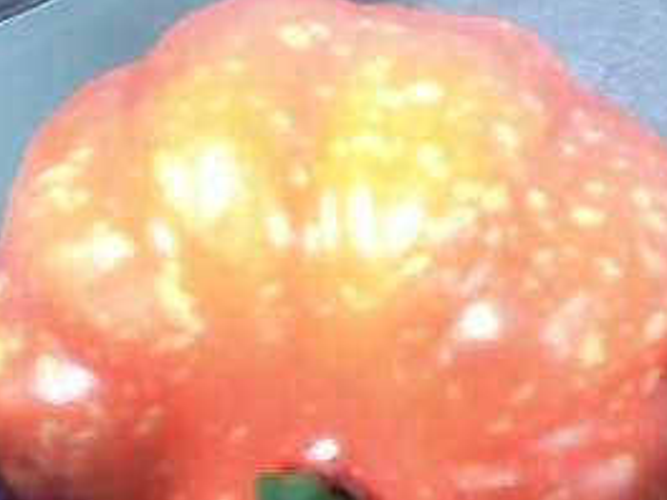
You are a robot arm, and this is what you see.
The point at (34, 339) is how far from the camera? No need to be exact.
=> Around 9 centimeters.
How far is the pumpkin located at (349, 367) from me, looking through this camera? No need to be exact.
=> Around 9 centimeters.
Tell me the distance from the camera to the point at (1, 301). No need to be exact.
=> Around 10 centimeters.
Which is closer to the camera if you compare the point at (125, 31) and the point at (397, 246)?
=> The point at (397, 246).
Need depth of the point at (306, 160) from the camera. No need to be exact.
=> Around 9 centimeters.
